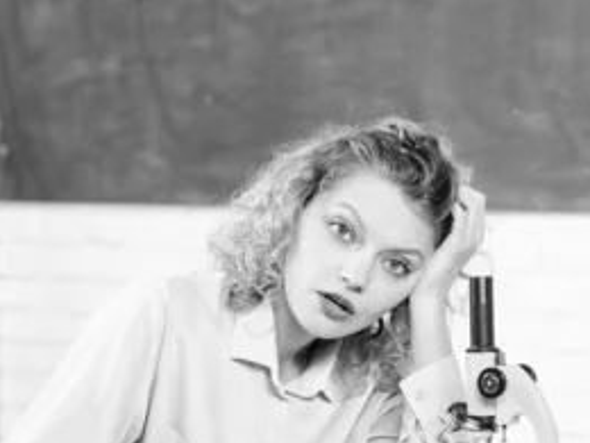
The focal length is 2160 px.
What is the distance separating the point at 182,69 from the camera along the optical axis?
4.65m

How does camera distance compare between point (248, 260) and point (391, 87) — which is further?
point (391, 87)

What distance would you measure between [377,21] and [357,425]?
132cm

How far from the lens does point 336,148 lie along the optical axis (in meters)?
3.06

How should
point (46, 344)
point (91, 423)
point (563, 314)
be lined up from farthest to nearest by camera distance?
1. point (46, 344)
2. point (563, 314)
3. point (91, 423)

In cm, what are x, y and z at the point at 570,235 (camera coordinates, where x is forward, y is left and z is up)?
(396, -51, -2)

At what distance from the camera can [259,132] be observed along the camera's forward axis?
177 inches

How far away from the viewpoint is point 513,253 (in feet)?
13.3

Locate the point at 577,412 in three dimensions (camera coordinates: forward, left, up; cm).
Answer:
(397, -52, -35)

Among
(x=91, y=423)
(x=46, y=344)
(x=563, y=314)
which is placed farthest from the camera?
(x=46, y=344)

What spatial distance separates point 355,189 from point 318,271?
0.42 ft

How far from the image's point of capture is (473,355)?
2785mm

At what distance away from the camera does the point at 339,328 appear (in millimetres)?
2982

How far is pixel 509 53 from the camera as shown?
13.2 ft

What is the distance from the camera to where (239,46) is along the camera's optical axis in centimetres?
453

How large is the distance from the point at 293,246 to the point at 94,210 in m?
1.85

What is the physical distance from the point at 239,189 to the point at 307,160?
1.46 meters

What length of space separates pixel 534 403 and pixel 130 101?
6.94 ft

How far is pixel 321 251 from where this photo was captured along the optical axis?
9.77 feet

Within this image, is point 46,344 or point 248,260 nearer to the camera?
point 248,260

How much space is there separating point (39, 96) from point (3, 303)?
0.50 metres

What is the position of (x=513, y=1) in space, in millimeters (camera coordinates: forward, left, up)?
(4016, -408, 410)

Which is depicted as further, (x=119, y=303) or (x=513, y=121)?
(x=513, y=121)
